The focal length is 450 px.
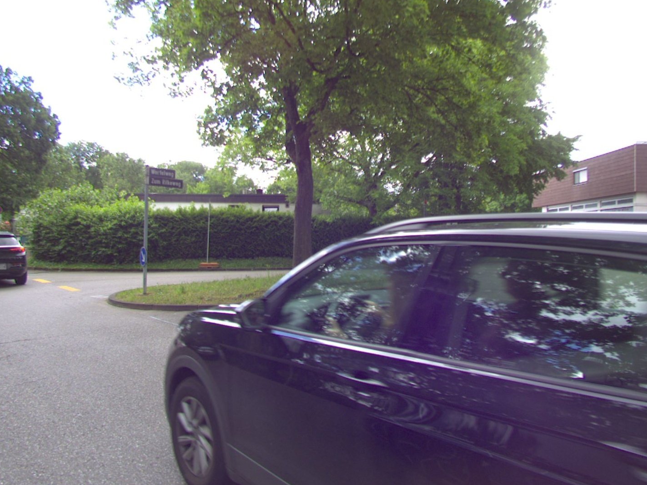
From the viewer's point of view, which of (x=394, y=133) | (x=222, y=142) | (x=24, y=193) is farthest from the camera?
(x=24, y=193)

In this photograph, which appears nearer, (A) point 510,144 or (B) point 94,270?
(B) point 94,270

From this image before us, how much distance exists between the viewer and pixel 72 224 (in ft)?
66.5

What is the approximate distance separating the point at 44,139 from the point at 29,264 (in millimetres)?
37065

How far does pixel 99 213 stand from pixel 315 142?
41.4 feet

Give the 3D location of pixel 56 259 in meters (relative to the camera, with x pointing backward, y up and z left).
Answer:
(-20.49, -0.76, 12.15)

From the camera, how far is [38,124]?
140 feet

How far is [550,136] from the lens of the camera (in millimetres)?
30050

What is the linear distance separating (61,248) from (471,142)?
17846 mm

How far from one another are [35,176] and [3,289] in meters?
41.0

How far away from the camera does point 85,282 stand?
1462cm

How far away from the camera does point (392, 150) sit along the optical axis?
18.7m

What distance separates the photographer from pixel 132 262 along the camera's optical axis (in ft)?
66.9

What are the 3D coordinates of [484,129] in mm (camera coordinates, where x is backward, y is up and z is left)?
(-12961, 3153, -4622)

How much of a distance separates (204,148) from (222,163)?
40.7ft

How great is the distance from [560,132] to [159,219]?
25449 millimetres

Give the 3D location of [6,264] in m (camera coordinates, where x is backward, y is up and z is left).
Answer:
(-12.31, -0.59, 8.67)

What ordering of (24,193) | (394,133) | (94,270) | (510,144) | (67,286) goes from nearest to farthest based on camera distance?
(67,286), (394,133), (94,270), (510,144), (24,193)

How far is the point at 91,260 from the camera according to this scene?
20361 millimetres

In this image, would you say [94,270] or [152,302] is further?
[94,270]

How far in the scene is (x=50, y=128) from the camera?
44.4 meters

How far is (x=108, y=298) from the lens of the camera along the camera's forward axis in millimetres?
10623

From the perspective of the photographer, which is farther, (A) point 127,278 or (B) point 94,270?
(B) point 94,270
